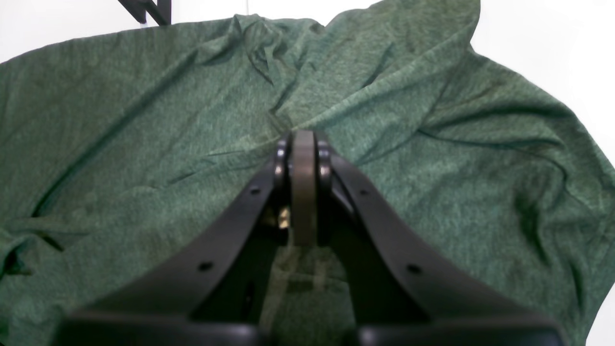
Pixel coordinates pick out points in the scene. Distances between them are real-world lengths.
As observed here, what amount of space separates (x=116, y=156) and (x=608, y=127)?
343 mm

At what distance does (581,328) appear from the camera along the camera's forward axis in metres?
0.15

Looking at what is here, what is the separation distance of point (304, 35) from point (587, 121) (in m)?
0.20

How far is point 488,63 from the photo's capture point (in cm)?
17.4

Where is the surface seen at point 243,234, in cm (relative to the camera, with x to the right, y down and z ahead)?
(-1.6, 1.6, 6.7)

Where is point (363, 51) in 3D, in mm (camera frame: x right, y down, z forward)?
(37, -81, 175)

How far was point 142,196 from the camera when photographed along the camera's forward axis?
17.7cm

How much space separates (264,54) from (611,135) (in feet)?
0.79

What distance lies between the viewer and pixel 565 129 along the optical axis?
0.548 feet

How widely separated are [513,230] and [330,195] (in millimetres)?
142

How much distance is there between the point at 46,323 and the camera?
0.18 metres

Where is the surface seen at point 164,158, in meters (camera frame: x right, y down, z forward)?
(-0.104, -0.011, 0.191)

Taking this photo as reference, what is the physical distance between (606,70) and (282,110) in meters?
0.23

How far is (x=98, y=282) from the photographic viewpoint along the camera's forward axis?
0.17 m

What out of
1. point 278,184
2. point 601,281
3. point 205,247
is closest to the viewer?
point 205,247

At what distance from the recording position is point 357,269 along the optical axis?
7.7 cm

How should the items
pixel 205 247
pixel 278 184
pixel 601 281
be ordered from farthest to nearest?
pixel 601 281
pixel 278 184
pixel 205 247

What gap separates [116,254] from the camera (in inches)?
6.75

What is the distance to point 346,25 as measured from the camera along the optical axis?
18.5 cm

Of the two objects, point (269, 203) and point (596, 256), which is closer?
point (269, 203)

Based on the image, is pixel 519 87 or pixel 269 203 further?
pixel 519 87

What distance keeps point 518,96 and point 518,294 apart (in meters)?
0.12
